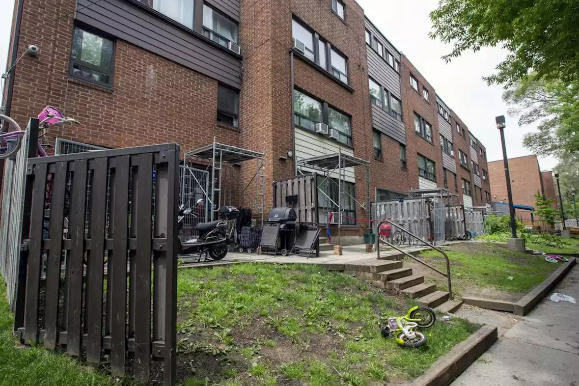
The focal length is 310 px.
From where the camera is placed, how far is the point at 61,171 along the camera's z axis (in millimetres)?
2746

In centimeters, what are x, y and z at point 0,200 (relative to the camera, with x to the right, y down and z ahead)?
(-636, 18, 664)

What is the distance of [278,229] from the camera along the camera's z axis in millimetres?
7861

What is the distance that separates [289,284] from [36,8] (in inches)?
330

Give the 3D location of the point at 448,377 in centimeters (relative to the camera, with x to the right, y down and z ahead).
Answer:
(165, 192, 323)

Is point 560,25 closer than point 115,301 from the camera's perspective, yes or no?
No

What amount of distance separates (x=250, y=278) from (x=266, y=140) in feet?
20.0

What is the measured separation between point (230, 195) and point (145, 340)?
799cm

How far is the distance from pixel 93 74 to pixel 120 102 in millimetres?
883

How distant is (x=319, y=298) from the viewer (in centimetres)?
453

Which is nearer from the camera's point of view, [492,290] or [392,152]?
[492,290]

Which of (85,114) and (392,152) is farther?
(392,152)

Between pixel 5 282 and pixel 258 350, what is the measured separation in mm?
3921

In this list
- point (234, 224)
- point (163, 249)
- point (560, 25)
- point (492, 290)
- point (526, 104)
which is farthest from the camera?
point (526, 104)

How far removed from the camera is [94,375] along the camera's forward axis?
2.27 m

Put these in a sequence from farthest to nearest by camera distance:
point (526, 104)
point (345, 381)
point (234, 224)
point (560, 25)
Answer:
point (526, 104) → point (234, 224) → point (560, 25) → point (345, 381)

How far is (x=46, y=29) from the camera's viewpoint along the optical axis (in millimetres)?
7015

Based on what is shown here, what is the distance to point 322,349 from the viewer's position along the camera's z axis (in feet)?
10.8

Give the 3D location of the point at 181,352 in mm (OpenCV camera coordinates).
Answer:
(-974, 1434, 2736)

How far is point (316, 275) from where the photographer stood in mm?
5304

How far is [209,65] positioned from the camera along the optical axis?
10.3 metres

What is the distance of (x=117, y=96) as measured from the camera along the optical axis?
7.99 m

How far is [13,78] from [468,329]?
9.72 meters
